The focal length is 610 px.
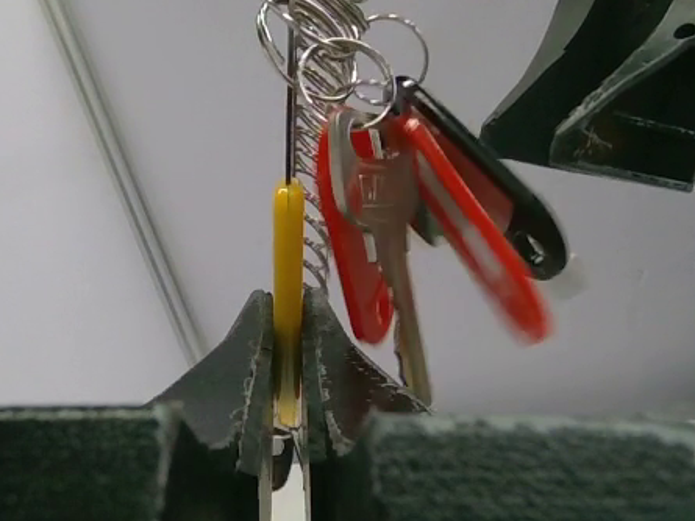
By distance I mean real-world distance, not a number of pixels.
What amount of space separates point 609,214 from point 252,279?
1.624 ft

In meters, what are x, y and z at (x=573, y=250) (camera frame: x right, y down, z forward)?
(0.269, -0.013, 0.755)

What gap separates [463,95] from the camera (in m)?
0.74

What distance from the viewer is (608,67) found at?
29.8 cm

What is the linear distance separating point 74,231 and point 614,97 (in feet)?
2.56

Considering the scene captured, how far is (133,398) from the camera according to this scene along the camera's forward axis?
0.87 metres

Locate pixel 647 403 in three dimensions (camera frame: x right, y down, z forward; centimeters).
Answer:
(36.1, 17.2, 77.9)

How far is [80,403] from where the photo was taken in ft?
2.57

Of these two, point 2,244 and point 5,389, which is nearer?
point 5,389

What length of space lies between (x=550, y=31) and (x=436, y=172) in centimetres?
15.3

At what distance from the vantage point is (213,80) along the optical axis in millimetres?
853

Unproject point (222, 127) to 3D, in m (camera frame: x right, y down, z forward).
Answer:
(-0.182, -0.194, 0.869)

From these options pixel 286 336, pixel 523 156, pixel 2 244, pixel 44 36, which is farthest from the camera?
pixel 44 36

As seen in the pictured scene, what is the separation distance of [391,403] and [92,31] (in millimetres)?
992

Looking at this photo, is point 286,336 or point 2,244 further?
point 2,244

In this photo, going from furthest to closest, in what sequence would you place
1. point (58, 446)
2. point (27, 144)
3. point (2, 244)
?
point (27, 144) > point (2, 244) > point (58, 446)

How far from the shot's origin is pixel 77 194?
87.1cm

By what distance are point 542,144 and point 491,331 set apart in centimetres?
56.3

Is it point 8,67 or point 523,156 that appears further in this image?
point 8,67

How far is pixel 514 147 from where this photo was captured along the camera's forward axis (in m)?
0.27

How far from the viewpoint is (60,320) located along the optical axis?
0.79 meters

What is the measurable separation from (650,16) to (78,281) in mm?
766

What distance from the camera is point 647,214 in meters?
0.72
